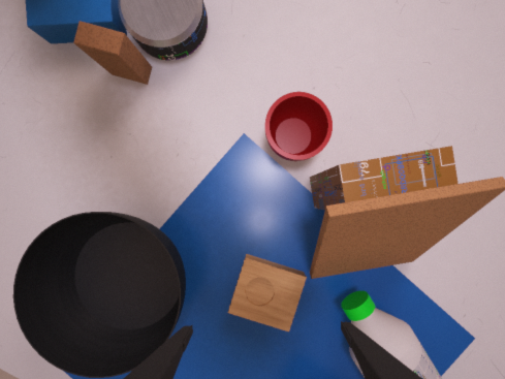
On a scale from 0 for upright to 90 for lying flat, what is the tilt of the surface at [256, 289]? 90°.
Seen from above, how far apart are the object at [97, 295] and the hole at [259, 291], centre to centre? 14.7 cm.
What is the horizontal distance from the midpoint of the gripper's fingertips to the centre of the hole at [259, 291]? 3.2 cm.
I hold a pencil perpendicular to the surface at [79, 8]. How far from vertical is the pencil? 0°.
